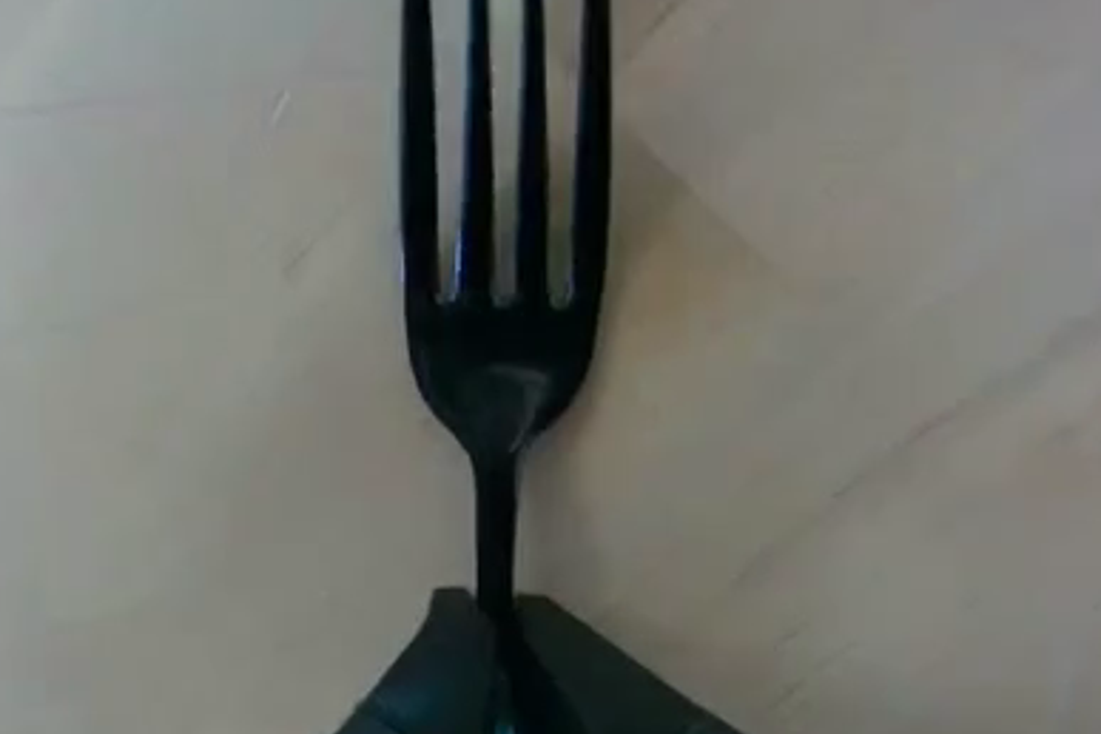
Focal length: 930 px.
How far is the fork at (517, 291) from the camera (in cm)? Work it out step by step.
Actual size ≈ 2.0 cm
Edges: (405, 291), (601, 291)
Apparent size = 601 − 405 = 196 px
Distance = focal length × actual size / apparent size = 930 × 2.0 / 196 = 9.5 cm
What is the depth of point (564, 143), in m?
0.093
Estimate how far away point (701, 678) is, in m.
0.100
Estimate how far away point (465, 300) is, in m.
0.095
